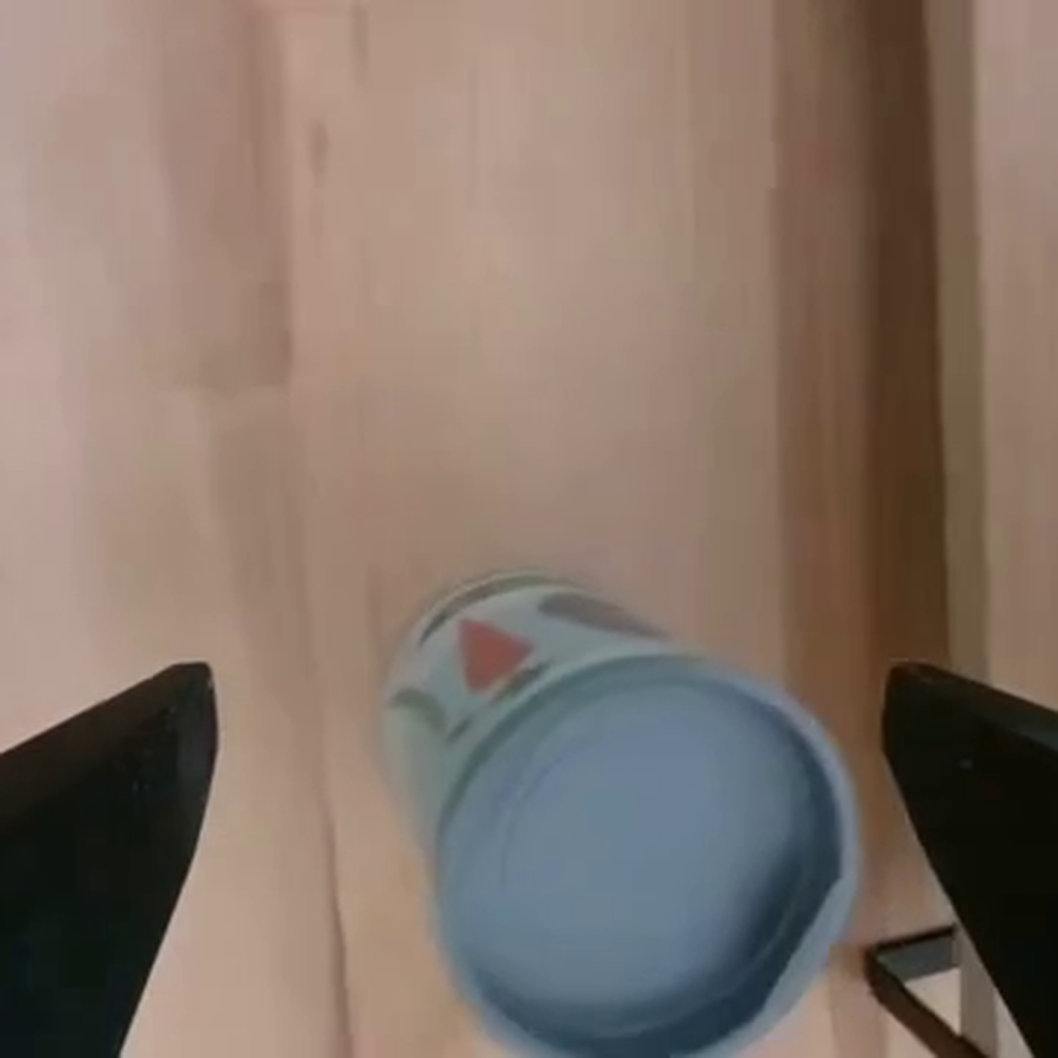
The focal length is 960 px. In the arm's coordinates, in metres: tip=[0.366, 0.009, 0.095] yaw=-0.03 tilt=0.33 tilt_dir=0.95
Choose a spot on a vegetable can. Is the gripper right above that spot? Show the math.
Vegetable can: at (627, 800)
Where the gripper would land: (438, 579)
Gap right in the image ≈ 0.016 m
Gap up in the image ≈ -0.022 m
Image right, in the arm's axes = (cos(yaw), sin(yaw)) = (cos(-0.03), sin(-0.03)) = (1.000, -0.030)
Image up, in the arm's axes = (-sin(yaw), cos(yaw)) = (0.030, 1.000)
Move = gap right · image right + gap up · image up = 0.016 · (1.000, -0.030) + (-0.022) · (0.030, 1.000) = (0.015, -0.022) m
Goal = tip + move = (0.366, 0.009) + (0.015, -0.022) = (0.381, -0.013) m
Length of the move = √(0.015² + (-0.022)²) = 0.027 m
Lined up (within 0.02 m)? 0.027 ≥ 0.02, so no
